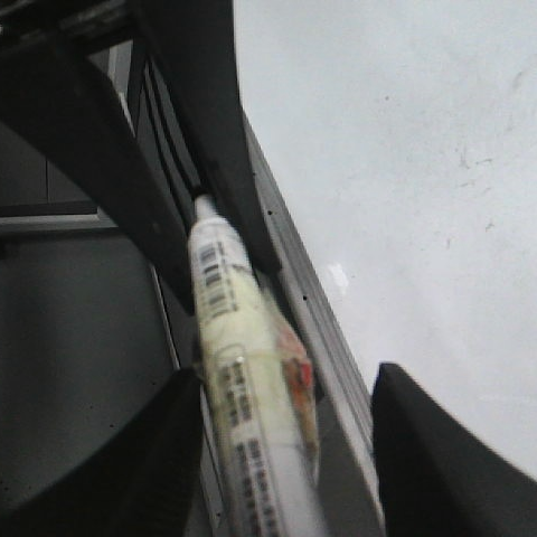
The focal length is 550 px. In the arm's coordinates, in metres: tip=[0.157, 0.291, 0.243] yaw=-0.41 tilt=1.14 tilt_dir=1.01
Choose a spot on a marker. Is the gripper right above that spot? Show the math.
Marker: pixel (238, 370)
Spot straight below the gripper: (296, 405)
Offset right in the image ≈ -0.017 m
Offset up in the image ≈ -0.006 m, ignoring height (the point only appears above the landing spot because of the viewpoint)
Image right, in the arm's axes = (cos(yaw), sin(yaw)) = (cos(-0.41), sin(-0.41)) = (0.917, -0.399)
Image up, in the arm's axes = (-sin(yaw), cos(yaw)) = (0.399, 0.917)
Move = offset right × image right + offset up × image up = -0.017 × (0.917, -0.399) + (-0.006) × (0.399, 0.917) = (-0.018, 0.001) m
Target = tip + move = (0.157, 0.291) + (-0.018, 0.001) = (0.139, 0.292) m
Distance to move = √((-0.018)² + 0.001²) = 0.018 m
Lined up (within 0.02 m)? 0.018 < 0.02, so yes
